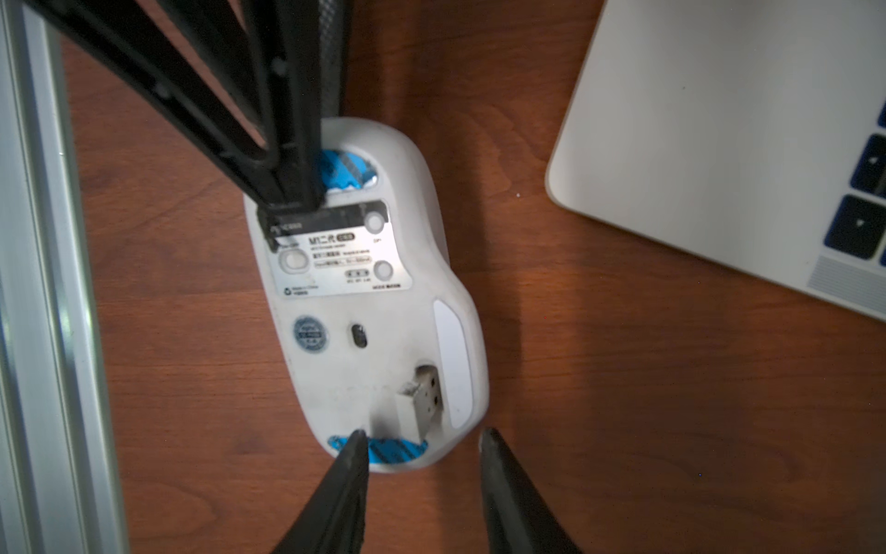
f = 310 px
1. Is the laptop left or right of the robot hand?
right
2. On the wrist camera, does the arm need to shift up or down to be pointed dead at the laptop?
up
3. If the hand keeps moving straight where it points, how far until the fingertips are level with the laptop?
52 millimetres
